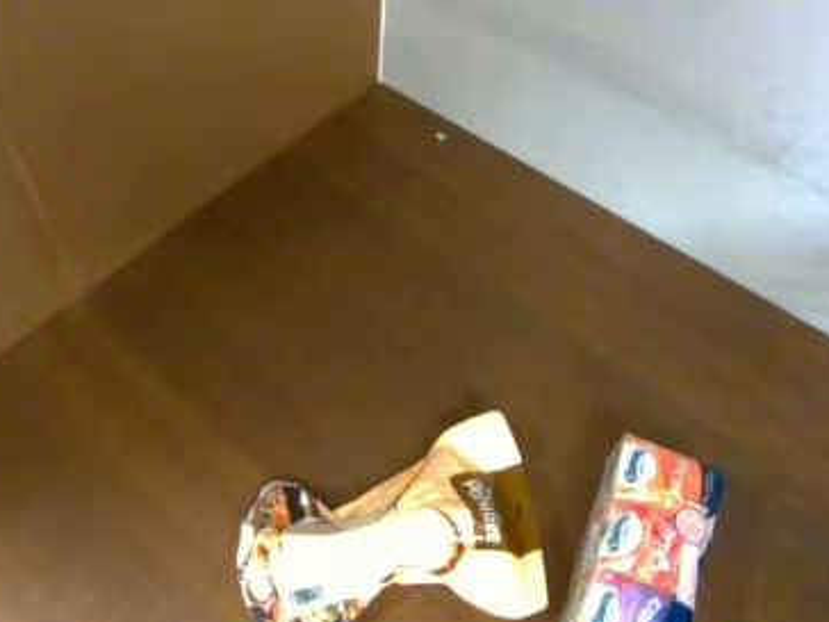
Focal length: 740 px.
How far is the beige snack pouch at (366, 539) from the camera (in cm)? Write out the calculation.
Real size ≈ 21.5 cm
Edge pixels: (238, 564), (532, 509)
Apparent size = sqrt((532 - 238)^2 + (564 - 509)^2) = 299 px
Depth = focal length * real size / apparent size = 740 * 21.5 / 299 = 53.2 cm
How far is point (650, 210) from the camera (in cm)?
68.7
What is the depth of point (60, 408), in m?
0.624
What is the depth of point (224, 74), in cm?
66.0
